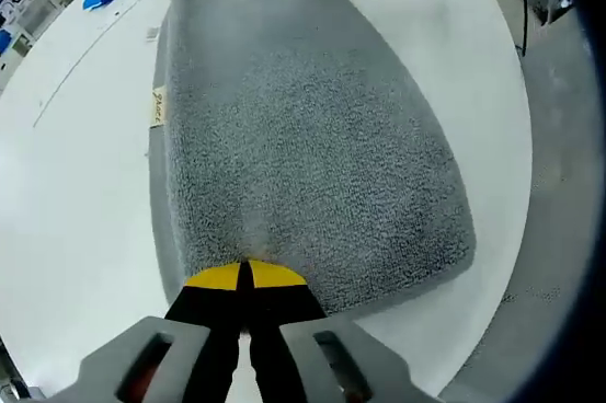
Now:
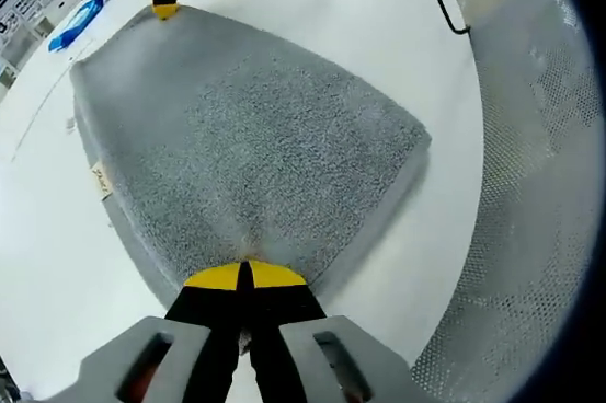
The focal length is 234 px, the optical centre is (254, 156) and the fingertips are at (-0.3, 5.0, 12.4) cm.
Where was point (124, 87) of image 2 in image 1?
[220, 28]
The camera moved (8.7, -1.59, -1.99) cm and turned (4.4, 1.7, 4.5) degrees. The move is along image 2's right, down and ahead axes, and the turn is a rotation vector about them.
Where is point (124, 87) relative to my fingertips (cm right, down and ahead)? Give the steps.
Same point in image 1: (220, 28)
Lens distortion: too large to triangulate
Depth ≈ 18.7 cm
Right of the camera ≈ -12.2 cm
Down from the camera ≈ -6.6 cm
From the fingertips = (right, down, depth) - fingertips = (-12.2, -6.6, 18.7) - (-0.3, 5.0, 12.4) = (-11.9, -11.6, 6.3) cm
Is that point where the fingertips would close? no
